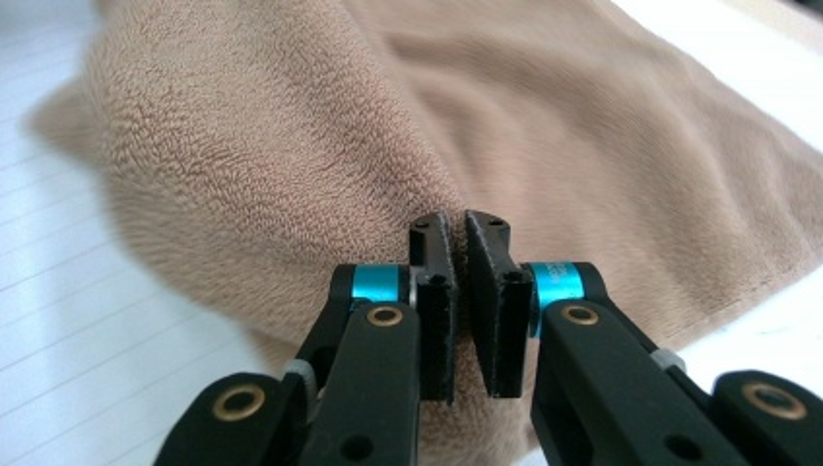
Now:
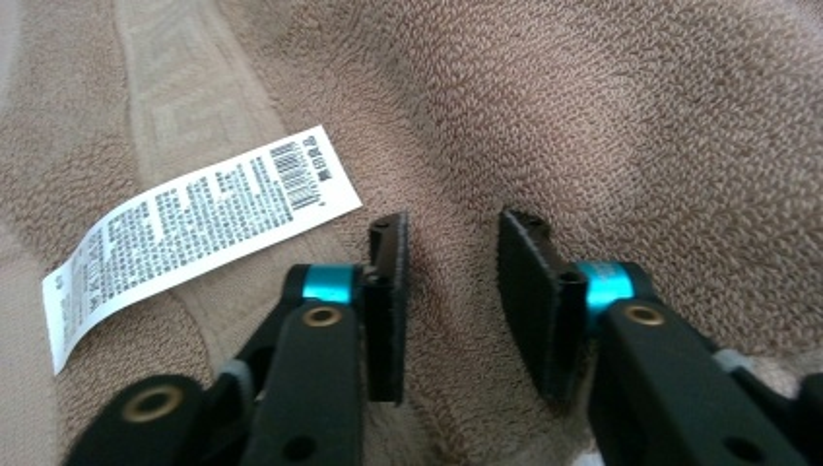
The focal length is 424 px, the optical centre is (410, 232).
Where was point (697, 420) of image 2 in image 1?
on the gripper
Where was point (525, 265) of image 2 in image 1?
on the gripper
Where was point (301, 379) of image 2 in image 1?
on the gripper
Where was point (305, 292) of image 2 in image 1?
on the gripper
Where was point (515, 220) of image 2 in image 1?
on the gripper
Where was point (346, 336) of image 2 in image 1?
on the gripper
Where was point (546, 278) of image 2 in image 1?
on the gripper
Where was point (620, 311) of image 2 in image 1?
on the gripper
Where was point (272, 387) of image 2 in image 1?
on the gripper
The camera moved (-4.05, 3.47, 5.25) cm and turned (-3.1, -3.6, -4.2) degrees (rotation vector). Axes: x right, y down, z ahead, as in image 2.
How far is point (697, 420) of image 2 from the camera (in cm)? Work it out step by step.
Match in image 1: it moves with the camera, so can't triangulate
Estimated depth ≈ 5.1 cm
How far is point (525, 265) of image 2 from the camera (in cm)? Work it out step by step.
Match in image 1: it moves with the camera, so can't triangulate
Estimated depth ≈ 8.8 cm
